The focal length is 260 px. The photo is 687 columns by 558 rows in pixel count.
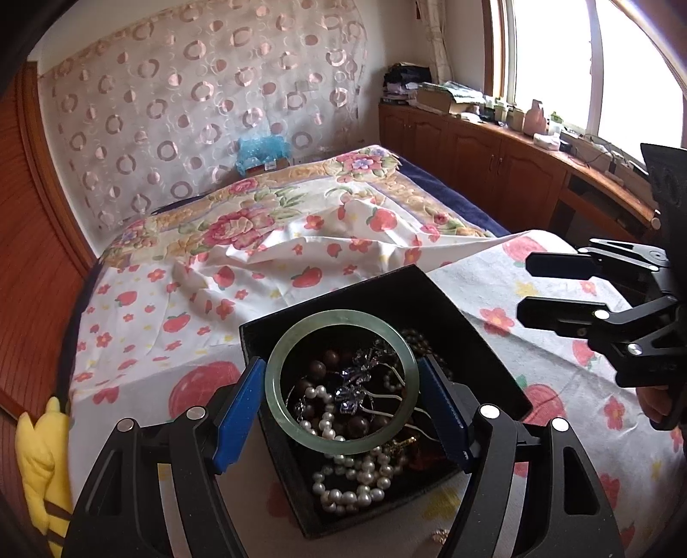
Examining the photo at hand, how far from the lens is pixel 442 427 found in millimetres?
82

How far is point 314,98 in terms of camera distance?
1.493 meters

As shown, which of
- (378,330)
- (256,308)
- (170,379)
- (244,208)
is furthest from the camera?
(244,208)

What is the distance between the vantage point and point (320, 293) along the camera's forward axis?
0.594m

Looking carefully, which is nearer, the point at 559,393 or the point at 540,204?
the point at 559,393

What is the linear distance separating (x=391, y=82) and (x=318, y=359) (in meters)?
2.177

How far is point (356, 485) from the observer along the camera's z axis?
0.415 feet

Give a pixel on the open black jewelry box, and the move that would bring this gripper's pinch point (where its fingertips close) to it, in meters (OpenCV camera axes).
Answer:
(464, 339), offset (0.075, -0.005, 0.018)

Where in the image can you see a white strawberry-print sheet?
(571, 365)

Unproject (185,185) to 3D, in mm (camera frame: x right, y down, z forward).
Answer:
(-1106, -749, 1501)

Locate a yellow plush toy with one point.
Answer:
(41, 464)

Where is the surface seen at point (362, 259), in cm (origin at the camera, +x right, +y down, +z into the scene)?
(4.4, -7.6, 61.1)

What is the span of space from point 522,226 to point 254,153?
1.731 metres

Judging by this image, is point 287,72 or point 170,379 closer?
point 170,379

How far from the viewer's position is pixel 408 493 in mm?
119

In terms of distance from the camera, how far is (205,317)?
561 mm

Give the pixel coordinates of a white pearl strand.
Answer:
[357,481]

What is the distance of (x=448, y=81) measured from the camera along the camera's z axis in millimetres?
1275

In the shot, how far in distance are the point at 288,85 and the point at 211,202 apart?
1.094 metres

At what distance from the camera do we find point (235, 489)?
12.8 centimetres

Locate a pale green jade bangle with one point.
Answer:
(341,380)

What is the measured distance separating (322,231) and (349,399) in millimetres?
684
